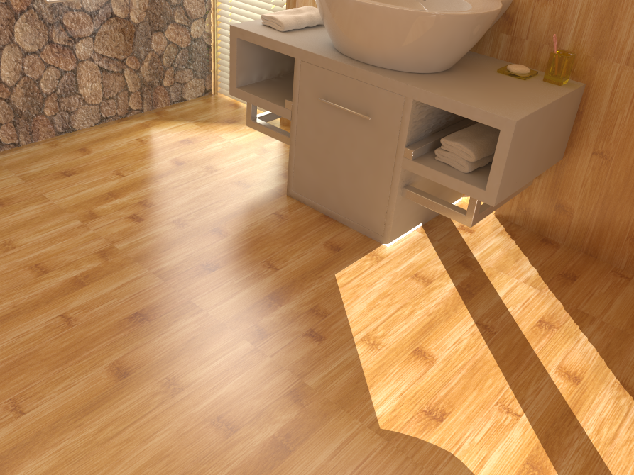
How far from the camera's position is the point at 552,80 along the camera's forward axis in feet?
6.47

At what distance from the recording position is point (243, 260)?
2.02m

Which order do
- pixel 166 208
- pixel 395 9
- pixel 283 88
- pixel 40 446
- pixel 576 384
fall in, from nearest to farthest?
pixel 40 446 < pixel 576 384 < pixel 395 9 < pixel 166 208 < pixel 283 88

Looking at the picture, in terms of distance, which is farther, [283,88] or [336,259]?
[283,88]

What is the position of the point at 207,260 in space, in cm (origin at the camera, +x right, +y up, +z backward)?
(-35, -7, -201)

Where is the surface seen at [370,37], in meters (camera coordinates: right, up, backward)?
(0.16, 0.61, -1.90)

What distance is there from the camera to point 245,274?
1964mm

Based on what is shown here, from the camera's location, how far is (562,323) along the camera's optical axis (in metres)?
1.88

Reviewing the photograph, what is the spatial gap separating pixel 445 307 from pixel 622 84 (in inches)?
34.7

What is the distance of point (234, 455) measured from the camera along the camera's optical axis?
1398 mm

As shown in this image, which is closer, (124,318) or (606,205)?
(124,318)

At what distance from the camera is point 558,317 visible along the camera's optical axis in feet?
6.25

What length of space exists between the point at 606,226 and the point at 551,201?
20cm

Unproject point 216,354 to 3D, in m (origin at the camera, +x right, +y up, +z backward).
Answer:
(-0.26, -0.31, -1.66)

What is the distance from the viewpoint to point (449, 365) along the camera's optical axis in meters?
1.69

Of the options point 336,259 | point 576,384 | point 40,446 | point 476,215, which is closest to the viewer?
point 40,446

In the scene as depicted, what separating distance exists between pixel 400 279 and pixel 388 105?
55 cm

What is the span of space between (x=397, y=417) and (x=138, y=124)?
1921 mm

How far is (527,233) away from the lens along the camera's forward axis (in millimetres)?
2310

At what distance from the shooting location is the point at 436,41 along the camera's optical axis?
6.06 ft

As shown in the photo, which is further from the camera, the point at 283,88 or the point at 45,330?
the point at 283,88

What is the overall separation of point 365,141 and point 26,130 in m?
1.42

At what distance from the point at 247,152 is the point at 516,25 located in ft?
3.91
